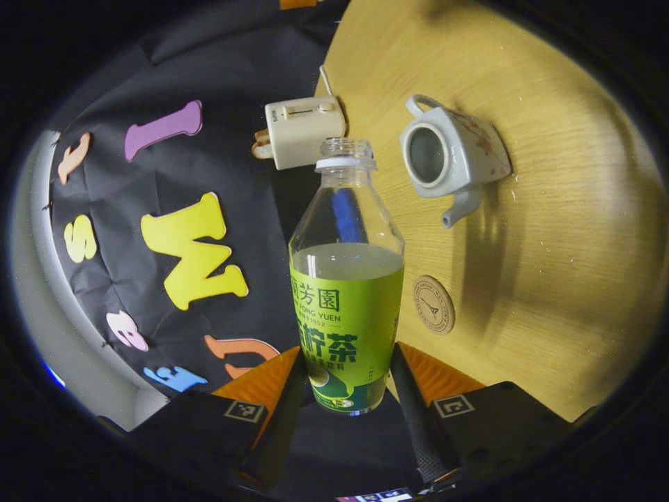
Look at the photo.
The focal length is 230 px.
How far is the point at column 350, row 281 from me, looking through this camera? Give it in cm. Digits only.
9.1
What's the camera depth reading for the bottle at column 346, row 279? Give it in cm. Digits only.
9.1
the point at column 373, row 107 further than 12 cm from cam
yes
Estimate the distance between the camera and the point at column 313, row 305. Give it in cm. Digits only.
9.8
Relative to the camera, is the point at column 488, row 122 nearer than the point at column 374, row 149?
yes
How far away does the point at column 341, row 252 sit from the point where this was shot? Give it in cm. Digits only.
9.3
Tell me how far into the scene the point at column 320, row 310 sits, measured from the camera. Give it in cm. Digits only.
9.7
